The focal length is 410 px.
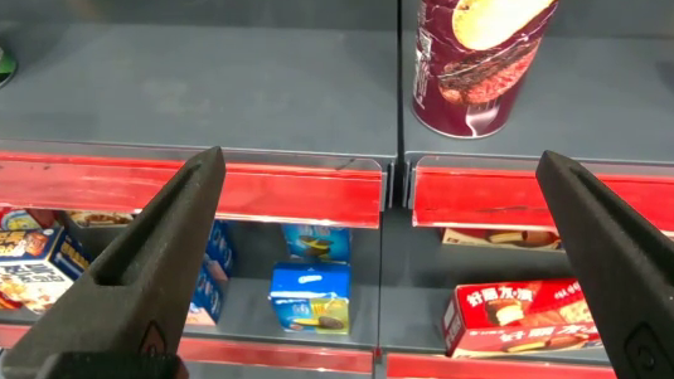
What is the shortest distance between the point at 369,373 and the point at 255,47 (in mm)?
459

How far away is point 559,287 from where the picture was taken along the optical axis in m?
0.486

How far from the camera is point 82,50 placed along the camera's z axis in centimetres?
34.0

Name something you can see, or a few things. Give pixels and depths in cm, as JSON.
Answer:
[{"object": "maroon can", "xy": [489, 35], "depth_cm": 20.2}]

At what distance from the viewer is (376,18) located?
1.147 ft

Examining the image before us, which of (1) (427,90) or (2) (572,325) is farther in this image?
(2) (572,325)

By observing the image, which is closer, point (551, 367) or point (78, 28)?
point (78, 28)

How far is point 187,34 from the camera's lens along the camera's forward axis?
0.348 metres

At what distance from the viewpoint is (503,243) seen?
62.1cm

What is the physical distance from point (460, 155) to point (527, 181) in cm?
4.2

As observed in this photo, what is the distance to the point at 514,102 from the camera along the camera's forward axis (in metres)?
0.250

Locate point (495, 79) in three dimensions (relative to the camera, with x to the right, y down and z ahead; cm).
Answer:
(8.8, -6.0, 22.2)

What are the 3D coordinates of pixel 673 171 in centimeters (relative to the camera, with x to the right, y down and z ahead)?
(20.1, -1.0, 23.6)

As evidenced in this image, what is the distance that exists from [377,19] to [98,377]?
0.343 m

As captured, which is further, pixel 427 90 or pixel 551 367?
pixel 551 367

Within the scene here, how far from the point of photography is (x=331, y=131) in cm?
27.3

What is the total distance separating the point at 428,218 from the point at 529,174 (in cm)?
6.6

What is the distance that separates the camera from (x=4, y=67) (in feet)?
1.049
